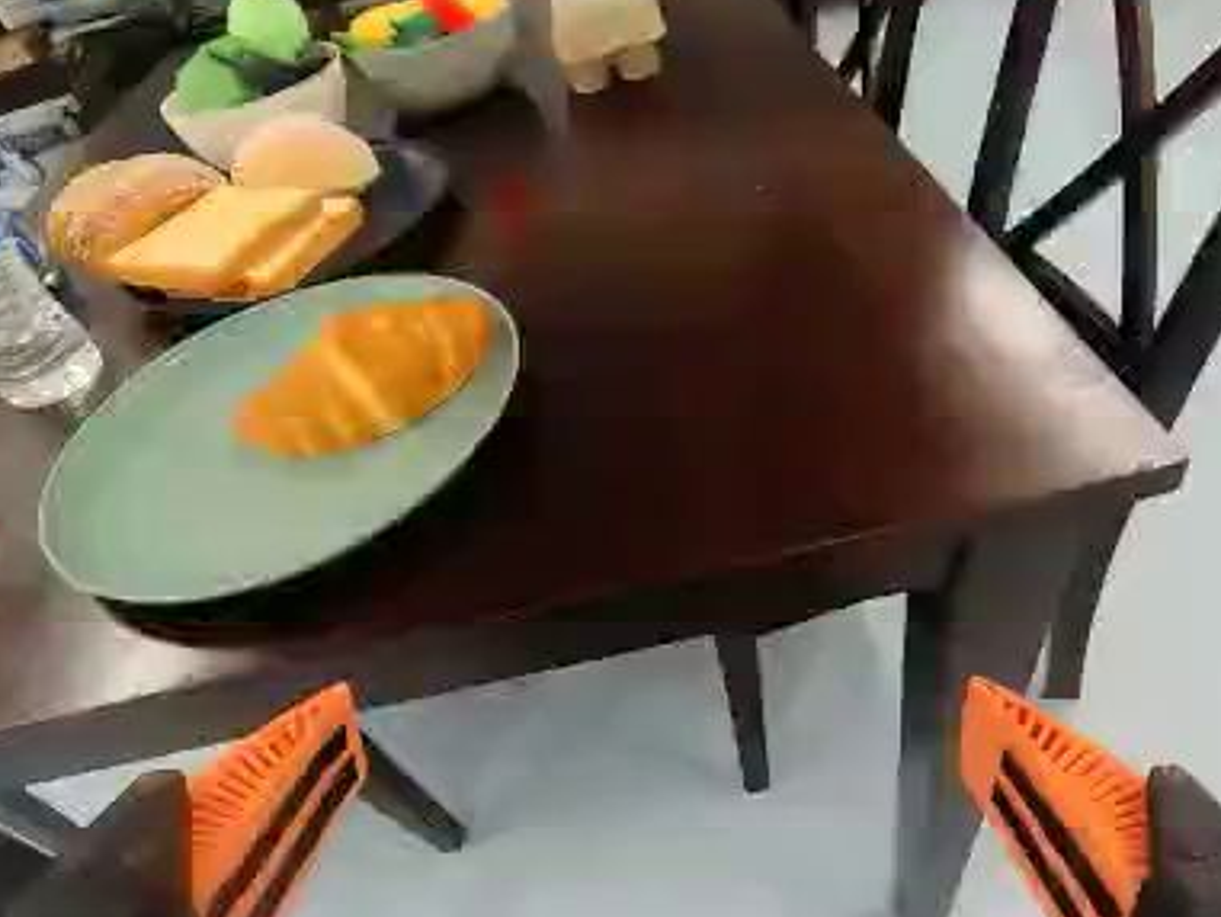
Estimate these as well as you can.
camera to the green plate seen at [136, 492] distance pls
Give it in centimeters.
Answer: 38 cm
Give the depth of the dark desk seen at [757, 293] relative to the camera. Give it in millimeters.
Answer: 416 mm
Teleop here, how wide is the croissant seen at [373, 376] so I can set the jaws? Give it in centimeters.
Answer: 6 cm
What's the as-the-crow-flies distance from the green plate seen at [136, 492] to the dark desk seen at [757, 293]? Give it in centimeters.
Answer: 33 cm
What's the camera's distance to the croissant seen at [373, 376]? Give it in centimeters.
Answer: 36 cm
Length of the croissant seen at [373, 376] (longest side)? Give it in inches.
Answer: 5 in
